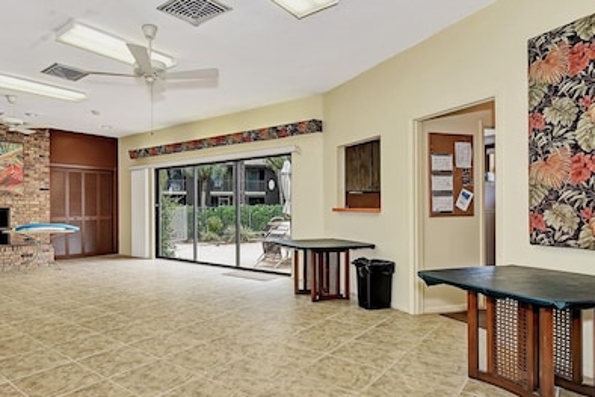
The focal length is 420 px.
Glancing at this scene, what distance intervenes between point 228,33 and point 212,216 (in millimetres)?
4831

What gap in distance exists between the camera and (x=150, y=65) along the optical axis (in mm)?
3558

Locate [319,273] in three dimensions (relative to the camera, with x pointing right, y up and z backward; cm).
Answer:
(22, -94, -533)

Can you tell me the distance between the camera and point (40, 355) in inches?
121

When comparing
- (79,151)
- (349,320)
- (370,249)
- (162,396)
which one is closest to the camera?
(162,396)

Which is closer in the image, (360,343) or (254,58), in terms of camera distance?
(360,343)

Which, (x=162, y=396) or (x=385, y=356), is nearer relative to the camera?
(x=162, y=396)

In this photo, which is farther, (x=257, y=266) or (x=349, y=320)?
(x=257, y=266)

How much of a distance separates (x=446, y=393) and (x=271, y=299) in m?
2.77

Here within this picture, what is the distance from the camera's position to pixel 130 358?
10.2 ft

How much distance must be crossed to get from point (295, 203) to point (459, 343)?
10.8ft

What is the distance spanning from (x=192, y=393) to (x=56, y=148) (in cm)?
775

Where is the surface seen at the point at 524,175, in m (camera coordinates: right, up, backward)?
(1.67, 0.17, -3.53)

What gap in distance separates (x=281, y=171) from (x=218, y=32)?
346 cm

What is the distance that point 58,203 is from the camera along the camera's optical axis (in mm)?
8450

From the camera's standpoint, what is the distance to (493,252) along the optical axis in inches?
224

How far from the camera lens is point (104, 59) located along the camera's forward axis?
447 centimetres

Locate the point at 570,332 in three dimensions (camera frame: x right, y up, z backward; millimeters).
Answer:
(1673, -850, -2985)

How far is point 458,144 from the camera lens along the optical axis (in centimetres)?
517

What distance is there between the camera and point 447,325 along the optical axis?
14.4ft

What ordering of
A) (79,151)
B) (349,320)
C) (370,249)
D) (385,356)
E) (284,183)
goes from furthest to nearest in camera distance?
(79,151) > (284,183) > (370,249) > (349,320) > (385,356)

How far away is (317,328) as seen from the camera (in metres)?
4.12

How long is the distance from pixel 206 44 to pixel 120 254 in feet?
22.3
